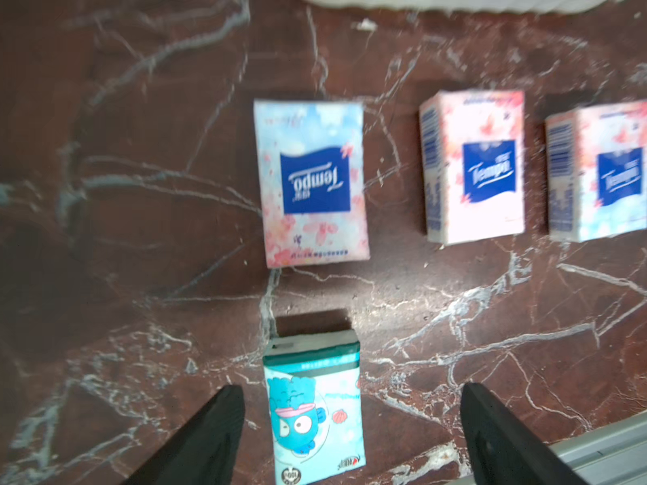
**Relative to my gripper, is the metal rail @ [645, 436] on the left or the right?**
right

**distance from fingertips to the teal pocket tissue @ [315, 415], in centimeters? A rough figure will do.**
7

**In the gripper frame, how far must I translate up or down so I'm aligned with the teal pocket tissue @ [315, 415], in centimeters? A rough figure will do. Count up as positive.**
-6

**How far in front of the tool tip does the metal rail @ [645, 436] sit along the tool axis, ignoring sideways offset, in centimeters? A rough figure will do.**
8

